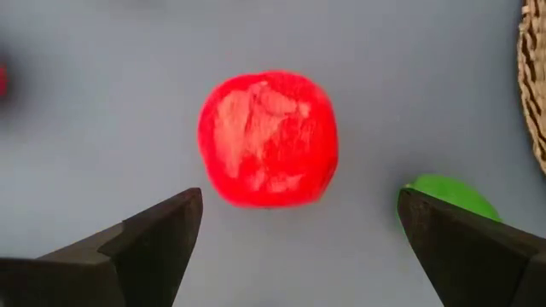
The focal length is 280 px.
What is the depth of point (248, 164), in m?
0.126
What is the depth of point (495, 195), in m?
0.197
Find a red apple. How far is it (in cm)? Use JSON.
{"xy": [269, 139], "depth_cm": 12.5}
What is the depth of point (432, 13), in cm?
19.6
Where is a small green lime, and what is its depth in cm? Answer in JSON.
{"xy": [448, 192], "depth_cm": 16.2}
